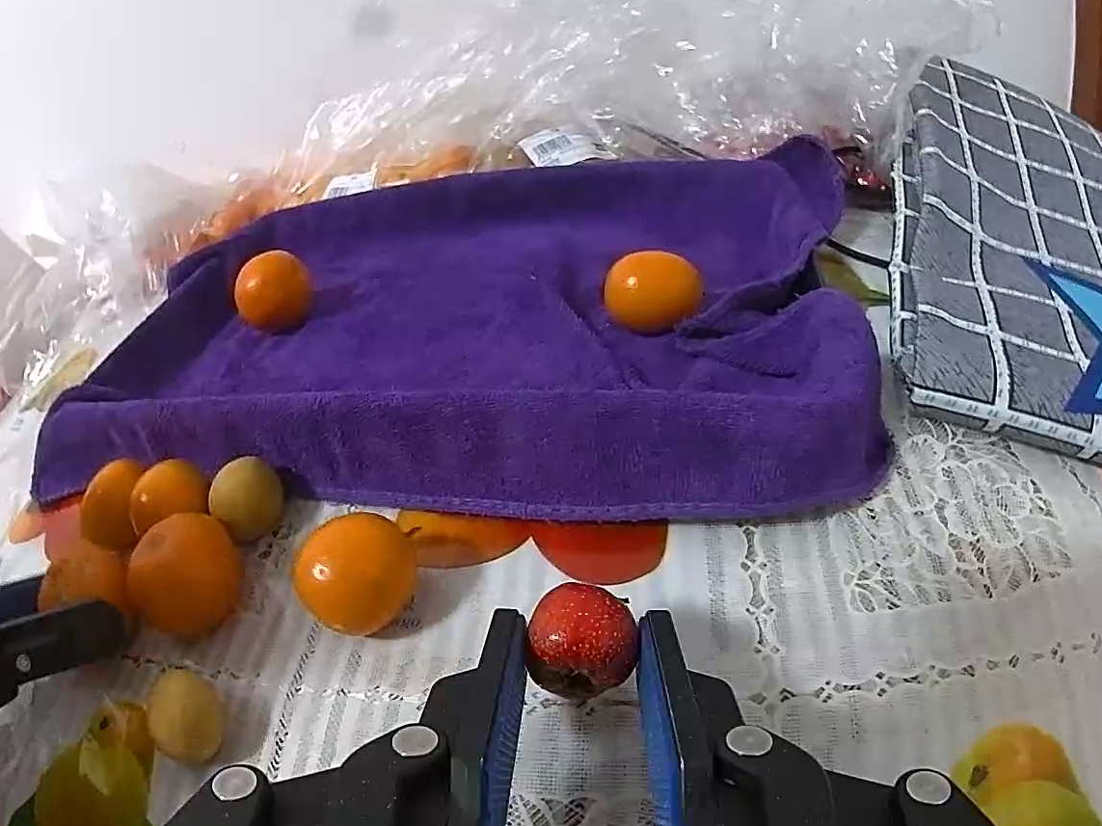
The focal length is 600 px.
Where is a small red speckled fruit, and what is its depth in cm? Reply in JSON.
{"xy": [582, 636], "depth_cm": 10.7}
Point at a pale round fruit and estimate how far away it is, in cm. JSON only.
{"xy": [245, 501], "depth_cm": 16.8}
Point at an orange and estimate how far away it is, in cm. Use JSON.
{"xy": [186, 567], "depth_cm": 14.2}
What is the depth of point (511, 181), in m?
0.301
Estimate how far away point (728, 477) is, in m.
0.148
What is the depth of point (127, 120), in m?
0.401
